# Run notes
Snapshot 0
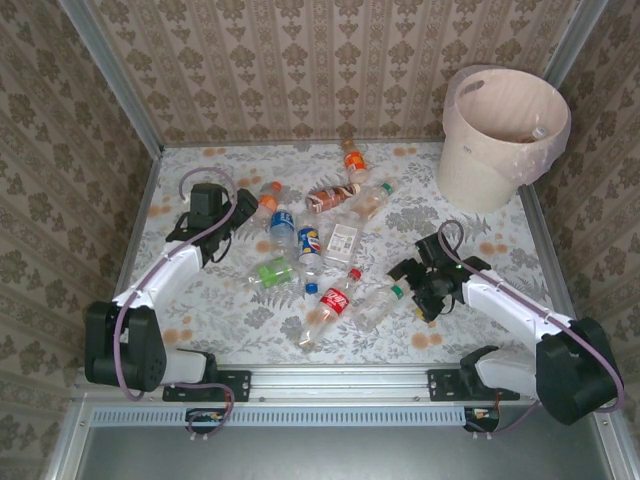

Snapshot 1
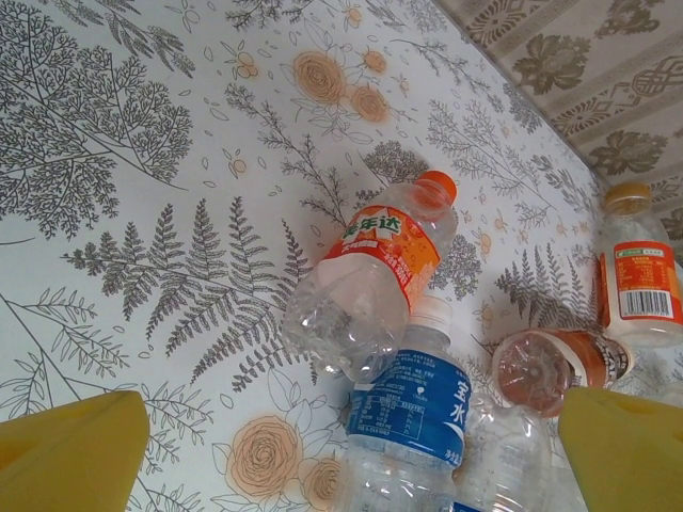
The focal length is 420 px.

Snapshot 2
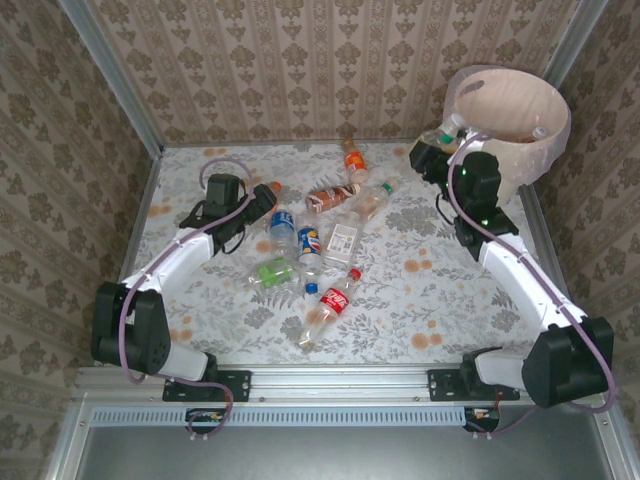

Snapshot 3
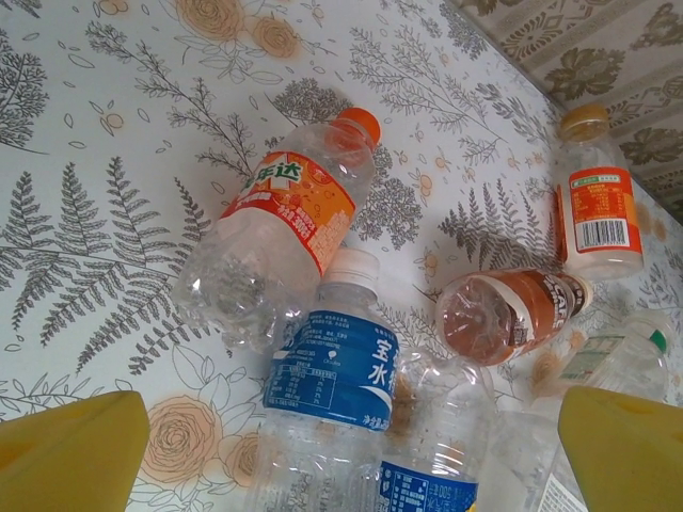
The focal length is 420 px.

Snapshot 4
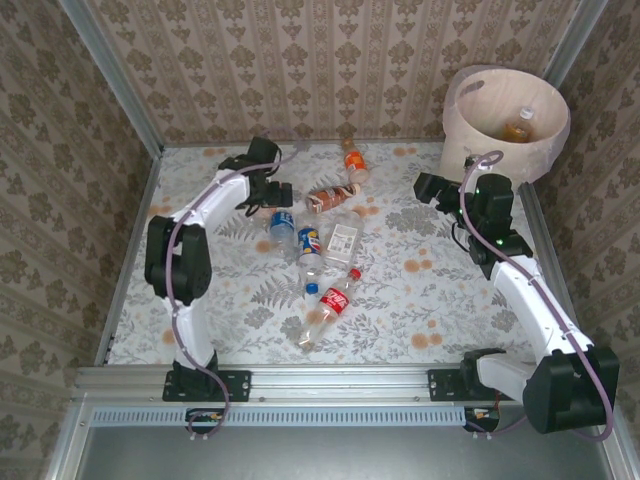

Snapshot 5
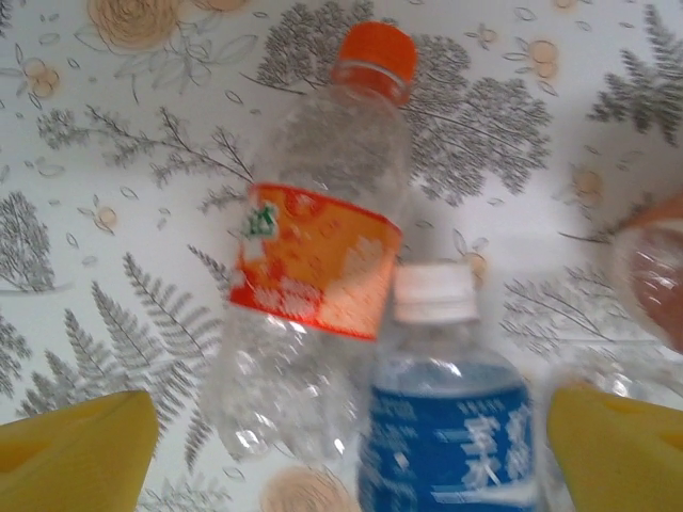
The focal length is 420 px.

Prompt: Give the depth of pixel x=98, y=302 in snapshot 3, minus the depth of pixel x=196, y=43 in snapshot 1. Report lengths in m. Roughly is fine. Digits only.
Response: -0.05

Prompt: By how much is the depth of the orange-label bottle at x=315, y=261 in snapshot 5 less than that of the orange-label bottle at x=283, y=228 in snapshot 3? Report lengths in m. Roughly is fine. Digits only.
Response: 0.05

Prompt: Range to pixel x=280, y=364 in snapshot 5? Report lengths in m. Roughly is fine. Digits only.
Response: 0.13

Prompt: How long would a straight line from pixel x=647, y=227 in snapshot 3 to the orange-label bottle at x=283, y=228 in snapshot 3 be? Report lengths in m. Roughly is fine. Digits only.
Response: 0.49

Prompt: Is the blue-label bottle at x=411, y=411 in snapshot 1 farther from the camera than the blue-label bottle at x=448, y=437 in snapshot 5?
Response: Yep

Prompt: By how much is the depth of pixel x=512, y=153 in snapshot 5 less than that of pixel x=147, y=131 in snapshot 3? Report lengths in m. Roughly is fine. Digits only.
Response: 0.03

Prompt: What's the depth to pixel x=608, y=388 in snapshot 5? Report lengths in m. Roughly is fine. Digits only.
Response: 0.18

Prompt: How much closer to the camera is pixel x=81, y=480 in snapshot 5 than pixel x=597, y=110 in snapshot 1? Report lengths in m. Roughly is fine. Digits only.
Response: 0.36

